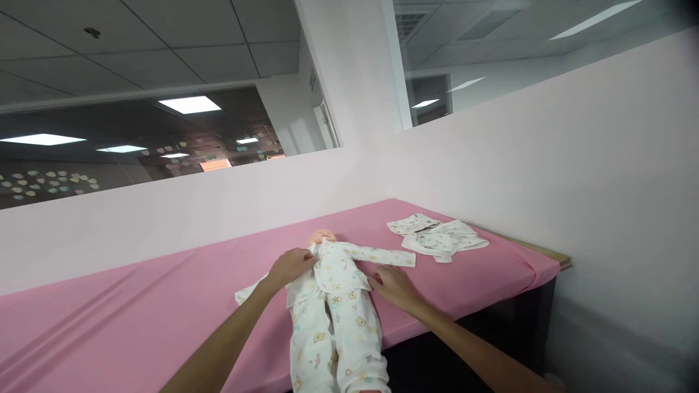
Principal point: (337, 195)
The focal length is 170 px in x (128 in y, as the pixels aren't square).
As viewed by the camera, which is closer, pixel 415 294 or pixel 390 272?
pixel 415 294

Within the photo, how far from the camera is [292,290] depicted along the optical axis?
386mm

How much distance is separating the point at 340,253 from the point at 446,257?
29.2 cm

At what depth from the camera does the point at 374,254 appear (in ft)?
1.668

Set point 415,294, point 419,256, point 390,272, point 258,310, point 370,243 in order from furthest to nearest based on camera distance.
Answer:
point 370,243
point 419,256
point 390,272
point 415,294
point 258,310

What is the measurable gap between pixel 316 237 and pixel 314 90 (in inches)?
78.53

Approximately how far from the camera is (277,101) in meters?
2.033

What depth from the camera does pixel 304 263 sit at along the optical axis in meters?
0.392

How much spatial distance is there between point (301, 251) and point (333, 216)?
0.596 metres

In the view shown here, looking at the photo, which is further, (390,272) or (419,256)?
(419,256)

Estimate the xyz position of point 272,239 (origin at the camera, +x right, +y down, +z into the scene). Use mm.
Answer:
(-321, 286, 858)

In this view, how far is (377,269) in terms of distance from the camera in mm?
425

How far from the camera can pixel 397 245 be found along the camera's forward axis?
59.3 centimetres

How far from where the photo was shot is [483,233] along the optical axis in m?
0.559

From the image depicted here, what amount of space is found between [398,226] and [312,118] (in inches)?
79.29

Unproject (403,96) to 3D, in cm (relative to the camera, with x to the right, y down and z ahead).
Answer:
(29.8, -59.8, 79.0)

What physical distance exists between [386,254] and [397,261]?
0.125 feet

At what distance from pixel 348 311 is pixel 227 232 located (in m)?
1.028

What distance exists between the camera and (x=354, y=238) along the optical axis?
694 mm

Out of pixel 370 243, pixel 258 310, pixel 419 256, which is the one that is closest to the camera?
pixel 258 310

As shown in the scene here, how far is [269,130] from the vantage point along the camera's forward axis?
14.525 feet

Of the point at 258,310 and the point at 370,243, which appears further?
the point at 370,243

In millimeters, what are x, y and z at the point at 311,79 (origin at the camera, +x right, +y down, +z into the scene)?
(-257, -1489, 1682)
